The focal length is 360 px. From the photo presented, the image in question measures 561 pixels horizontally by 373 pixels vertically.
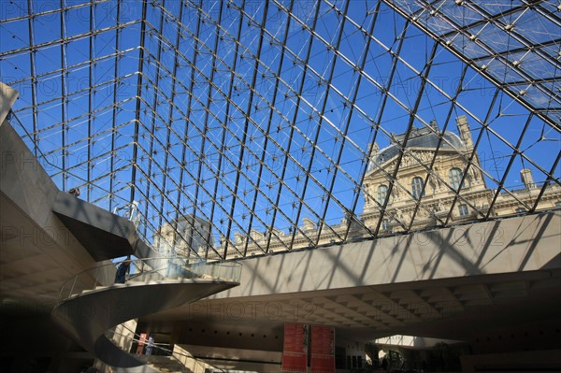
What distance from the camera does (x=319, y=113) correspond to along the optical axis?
17500 mm

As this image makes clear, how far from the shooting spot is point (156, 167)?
26.5 meters

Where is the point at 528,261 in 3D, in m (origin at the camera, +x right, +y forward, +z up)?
(8.06, 11.79, -2.43)

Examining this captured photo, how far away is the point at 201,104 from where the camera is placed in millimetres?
21828

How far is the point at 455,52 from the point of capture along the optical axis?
12.6 m

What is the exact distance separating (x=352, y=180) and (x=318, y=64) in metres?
5.79

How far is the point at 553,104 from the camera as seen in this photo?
1223 cm

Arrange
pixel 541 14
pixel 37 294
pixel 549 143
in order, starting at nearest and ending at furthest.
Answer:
pixel 541 14 → pixel 549 143 → pixel 37 294

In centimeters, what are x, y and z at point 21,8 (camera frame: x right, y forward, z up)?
(-1047, 1470, 719)

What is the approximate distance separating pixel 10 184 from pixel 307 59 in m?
12.6

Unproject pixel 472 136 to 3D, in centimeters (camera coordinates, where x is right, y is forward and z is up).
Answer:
(896, 1692, 235)

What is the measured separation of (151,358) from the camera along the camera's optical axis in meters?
14.5

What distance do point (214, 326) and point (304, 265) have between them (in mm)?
12105

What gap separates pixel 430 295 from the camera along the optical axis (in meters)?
15.8

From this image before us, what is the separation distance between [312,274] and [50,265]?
1110 cm

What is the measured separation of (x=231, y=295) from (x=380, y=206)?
8422 mm

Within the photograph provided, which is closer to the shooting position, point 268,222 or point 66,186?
point 66,186

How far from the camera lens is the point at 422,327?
25.3 meters

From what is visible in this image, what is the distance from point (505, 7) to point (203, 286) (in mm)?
13793

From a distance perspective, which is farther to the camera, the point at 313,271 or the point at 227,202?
the point at 227,202

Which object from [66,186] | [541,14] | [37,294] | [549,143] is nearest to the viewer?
[541,14]

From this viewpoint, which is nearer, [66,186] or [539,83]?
[539,83]

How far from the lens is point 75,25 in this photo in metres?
17.1
